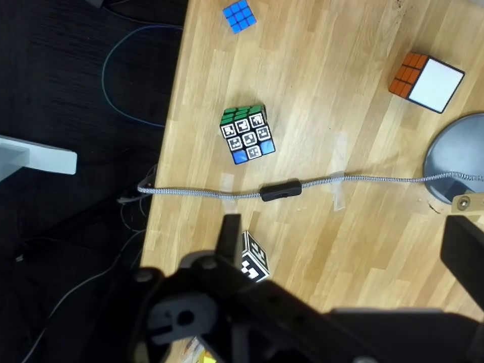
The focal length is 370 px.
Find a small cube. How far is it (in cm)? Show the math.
Position in the image: (426, 82)
Edges: (399, 69), (453, 93)
Apparent size = √((453 − 399)² + (93 − 69)²) = 59 px
Physical size ≈ 7.5 cm
Distance from the camera = focal length × physical size ÷ apparent size = 370 × 7.5 ÷ 59 = 47.0 cm
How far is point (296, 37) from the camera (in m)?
0.467
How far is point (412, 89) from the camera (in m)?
0.450
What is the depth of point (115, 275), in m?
1.420
